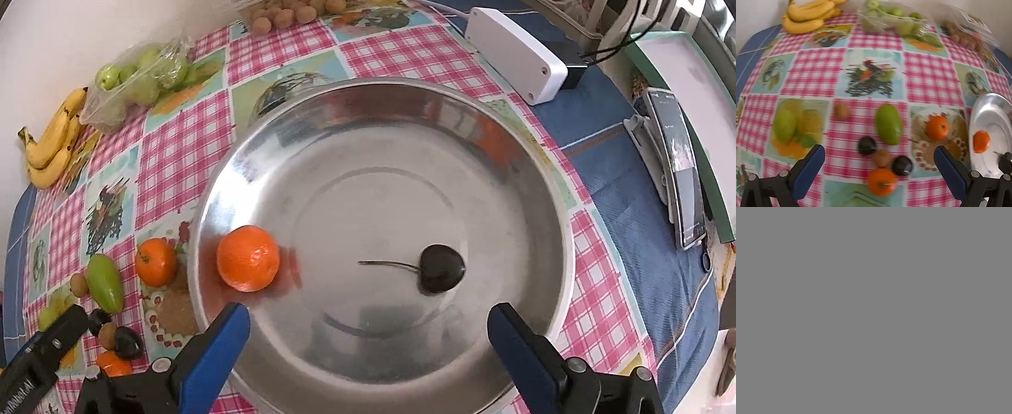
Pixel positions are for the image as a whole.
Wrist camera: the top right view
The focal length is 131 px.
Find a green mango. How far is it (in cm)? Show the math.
Pixel: (888, 124)
Edge pixels: (885, 103), (892, 145)
Size in pixels = sqrt((892 - 885)**2 + (145 - 103)**2) = 43 px
Real size ~ 5.5 cm
Distance = focal length * real size / size in pixels = 131 * 5.5 / 43 = 16.8 cm
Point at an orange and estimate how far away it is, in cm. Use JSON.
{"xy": [881, 181], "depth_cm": 13.1}
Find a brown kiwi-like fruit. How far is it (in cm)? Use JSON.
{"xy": [881, 157], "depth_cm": 15.3}
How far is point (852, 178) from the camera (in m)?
0.156
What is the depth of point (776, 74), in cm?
22.4
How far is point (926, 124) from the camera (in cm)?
19.6
